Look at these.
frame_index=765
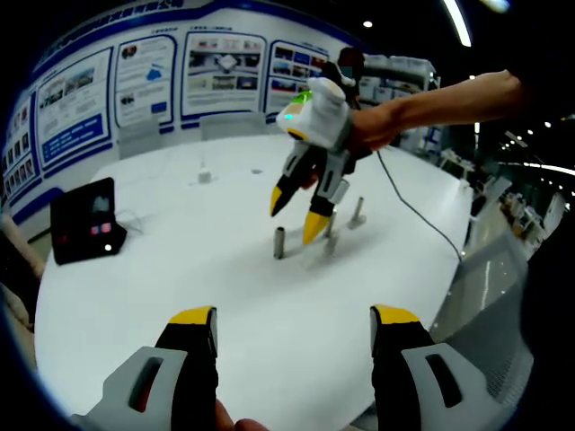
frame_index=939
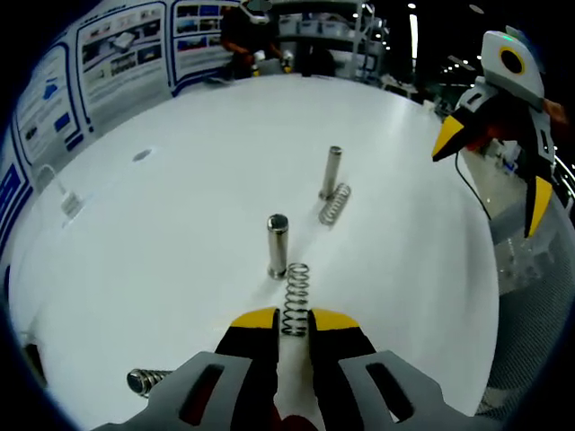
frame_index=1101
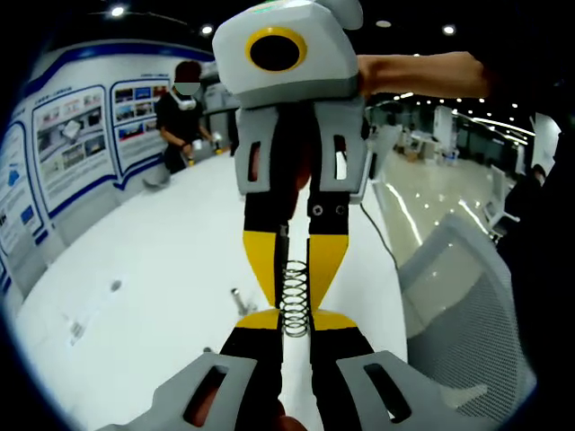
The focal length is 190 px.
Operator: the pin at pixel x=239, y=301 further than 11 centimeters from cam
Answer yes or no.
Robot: Yes.
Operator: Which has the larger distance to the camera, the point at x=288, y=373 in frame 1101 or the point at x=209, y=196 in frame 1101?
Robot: That would be the point at x=209, y=196 in frame 1101.
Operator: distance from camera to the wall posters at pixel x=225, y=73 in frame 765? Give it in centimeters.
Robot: The wall posters at pixel x=225, y=73 in frame 765 sits about 154.8 centimeters away.
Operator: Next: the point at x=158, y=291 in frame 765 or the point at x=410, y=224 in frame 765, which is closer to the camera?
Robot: The point at x=158, y=291 in frame 765 is nearer.
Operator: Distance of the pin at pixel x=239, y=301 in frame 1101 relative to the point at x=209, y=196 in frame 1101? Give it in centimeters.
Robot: Roughly 54.5 centimeters.
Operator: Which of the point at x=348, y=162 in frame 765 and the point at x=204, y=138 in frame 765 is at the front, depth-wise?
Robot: The point at x=348, y=162 in frame 765 is in front.
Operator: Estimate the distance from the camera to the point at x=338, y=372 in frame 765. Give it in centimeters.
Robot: It's roughly 16.1 centimeters from the lens.
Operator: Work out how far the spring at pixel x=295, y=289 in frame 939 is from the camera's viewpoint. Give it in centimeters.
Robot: It's about 13.2 centimeters away.
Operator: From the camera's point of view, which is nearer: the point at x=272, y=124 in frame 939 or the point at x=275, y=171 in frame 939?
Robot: The nearer one is the point at x=275, y=171 in frame 939.
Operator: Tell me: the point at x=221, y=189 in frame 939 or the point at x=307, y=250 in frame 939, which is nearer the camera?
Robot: The point at x=307, y=250 in frame 939 is nearer.
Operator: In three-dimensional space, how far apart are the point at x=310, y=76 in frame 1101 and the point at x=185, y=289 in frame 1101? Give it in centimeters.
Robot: About 37.9 centimeters apart.
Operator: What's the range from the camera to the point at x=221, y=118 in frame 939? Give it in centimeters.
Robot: Estimated at 36.4 centimeters.
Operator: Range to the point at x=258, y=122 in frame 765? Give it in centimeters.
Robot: 109.1 centimeters, roughly.
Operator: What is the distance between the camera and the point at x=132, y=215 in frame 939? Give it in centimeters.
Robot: About 17.0 centimeters.
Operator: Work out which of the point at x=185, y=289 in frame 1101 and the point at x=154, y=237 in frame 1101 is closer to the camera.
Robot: The point at x=185, y=289 in frame 1101 sits closer.
